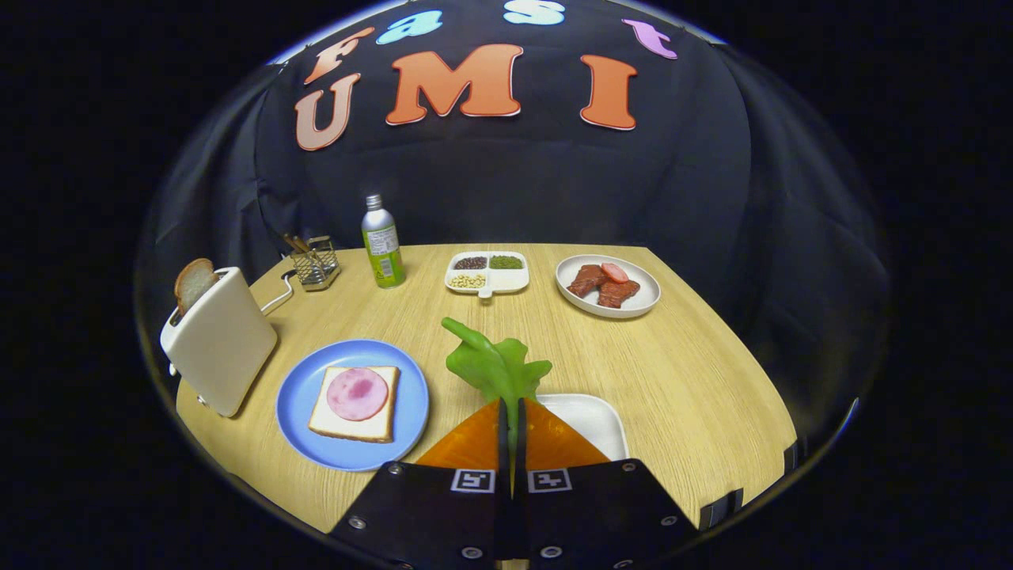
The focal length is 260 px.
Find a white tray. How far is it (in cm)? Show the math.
Position in the image: (504, 279)
Edges: (445, 274), (529, 274)
Apparent span = 529 - 445 = 84 px
True span ≈ 16.3 cm
Depth = focal length * true span / apparent span = 260 * 16.3 / 84 = 50.5 cm
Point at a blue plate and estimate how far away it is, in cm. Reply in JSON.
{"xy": [339, 454], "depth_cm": 17.0}
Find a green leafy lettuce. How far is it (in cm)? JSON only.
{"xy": [487, 362], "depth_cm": 17.0}
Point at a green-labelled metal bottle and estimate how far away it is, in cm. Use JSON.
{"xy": [377, 220], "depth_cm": 39.9}
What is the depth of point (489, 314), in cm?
41.5
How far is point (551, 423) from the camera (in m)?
0.110
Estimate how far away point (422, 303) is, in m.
0.437
